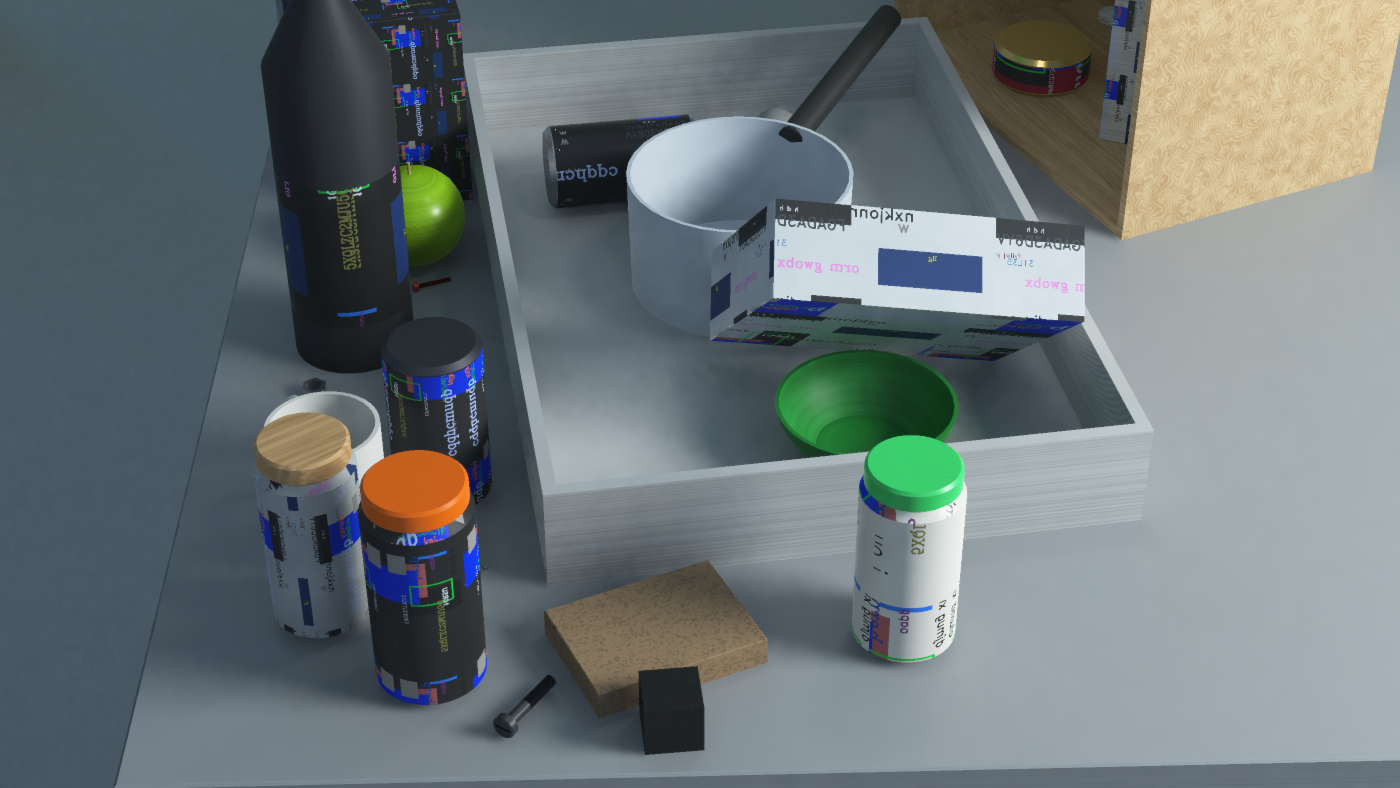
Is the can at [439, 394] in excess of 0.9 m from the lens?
Yes.
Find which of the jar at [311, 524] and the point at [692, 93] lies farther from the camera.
Farther: the point at [692, 93]
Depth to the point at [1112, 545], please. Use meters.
I'd estimate 1.52 m.
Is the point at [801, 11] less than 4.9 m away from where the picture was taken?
Yes.
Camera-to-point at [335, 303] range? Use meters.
Estimated at 1.64 m.
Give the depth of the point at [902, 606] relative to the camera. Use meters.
It's about 1.39 m away.
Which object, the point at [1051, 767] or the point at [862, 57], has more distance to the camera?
That's the point at [862, 57].
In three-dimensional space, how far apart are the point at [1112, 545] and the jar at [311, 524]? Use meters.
Looks like 0.52 m.
